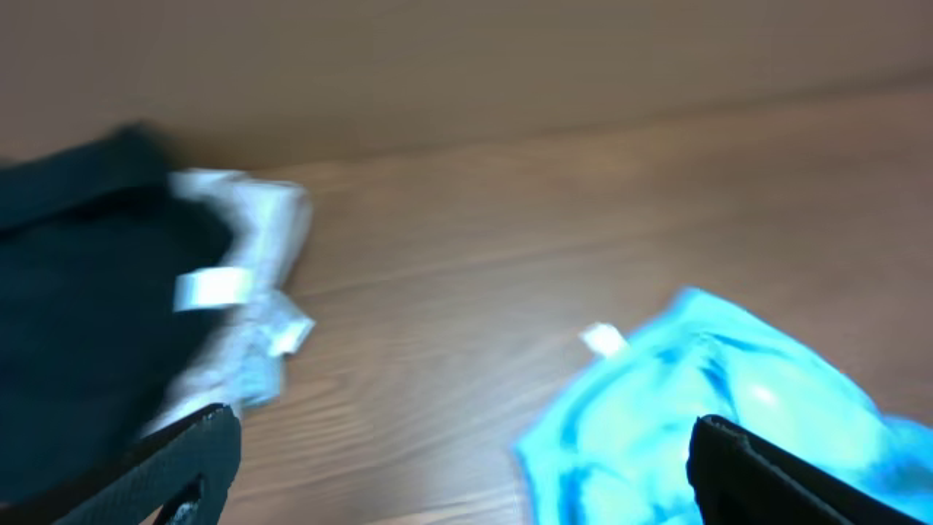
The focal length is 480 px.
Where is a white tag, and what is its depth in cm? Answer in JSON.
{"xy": [212, 286], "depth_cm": 33.6}
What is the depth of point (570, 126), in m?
0.58
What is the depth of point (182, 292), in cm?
33.1
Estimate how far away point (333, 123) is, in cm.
49.1
